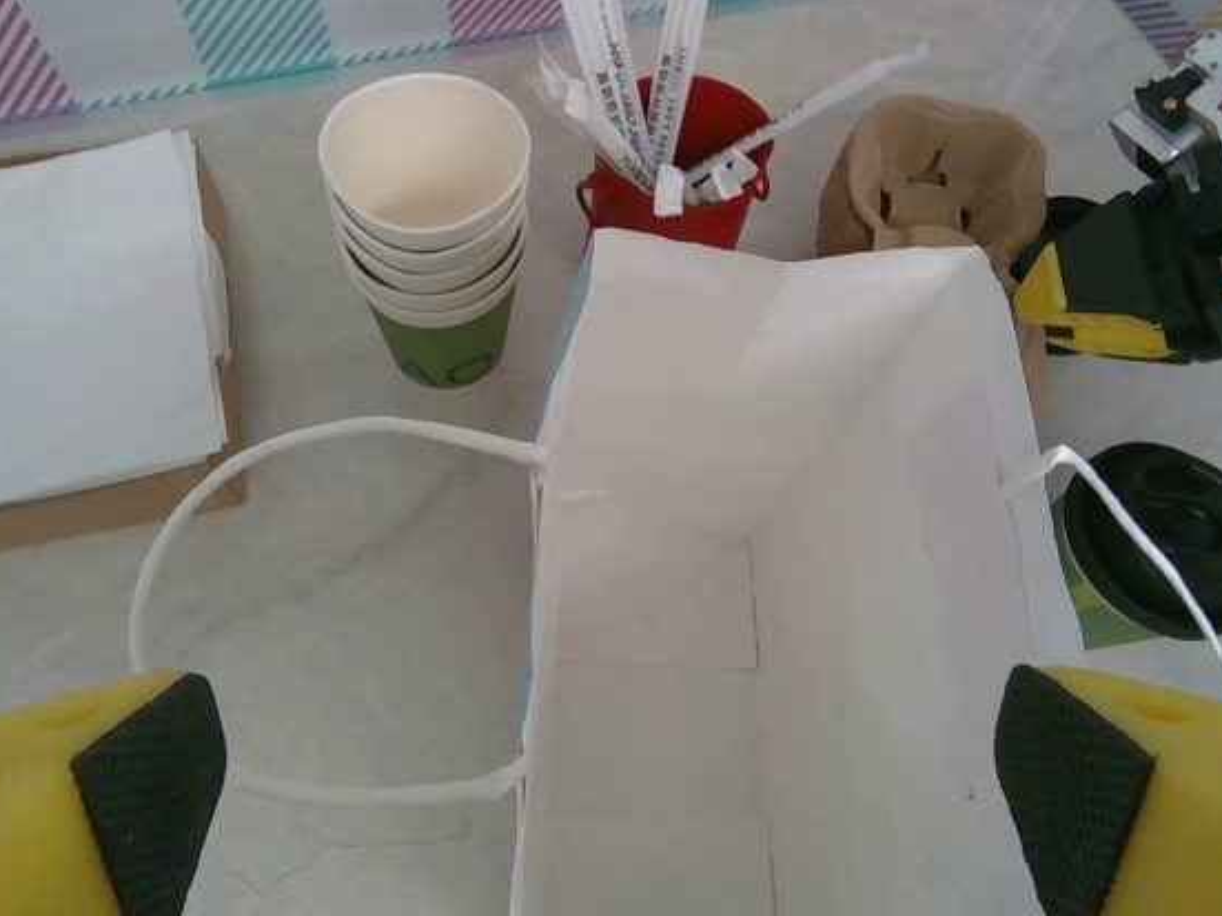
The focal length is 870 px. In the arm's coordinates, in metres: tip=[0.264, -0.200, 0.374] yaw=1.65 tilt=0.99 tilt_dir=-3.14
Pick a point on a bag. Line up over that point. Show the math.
Bag: pixel (795, 588)
Spot straight below the gripper: (513, 849)
Offset right in the image ≈ 0.118 m
Offset up in the image ≈ 0.101 m
Image right, in the arm's axes = (cos(yaw), sin(yaw)) = (cos(1.65), sin(1.65)) = (-0.079, 0.997)
Image up, in the arm's axes = (-sin(yaw), cos(yaw)) = (-0.997, -0.079)
Move = offset right × image right + offset up × image up = 0.118 × (-0.079, 0.997) + 0.101 × (-0.997, -0.079) = (-0.110, 0.110) m
Target = tip + move = (0.264, -0.200) + (-0.110, 0.110) = (0.154, -0.090) m
Distance to move = √((-0.110)² + 0.110²) = 0.156 m
Lined up before moving (within 0.02 m)? 0.156 ≥ 0.02, so no
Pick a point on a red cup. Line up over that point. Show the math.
Red cup: pixel (719, 116)
Spot straight below the gripper: (513, 849)
Offset right in the image ≈ 0.096 m
Offset up in the image ≈ 0.364 m
Image right, in the arm's axes = (cos(yaw), sin(yaw)) = (cos(1.65), sin(1.65)) = (-0.079, 0.997)
Image up, in the arm's axes = (-sin(yaw), cos(yaw)) = (-0.997, -0.079)
Move = offset right × image right + offset up × image up = 0.096 × (-0.079, 0.997) + 0.364 × (-0.997, -0.079) = (-0.370, 0.067) m
Target = tip + move = (0.264, -0.200) + (-0.370, 0.067) = (-0.106, -0.133) m
Distance to move = √((-0.370)² + 0.067²) = 0.376 m
Lined up before moving (within 0.02 m)? 0.376 ≥ 0.02, so no
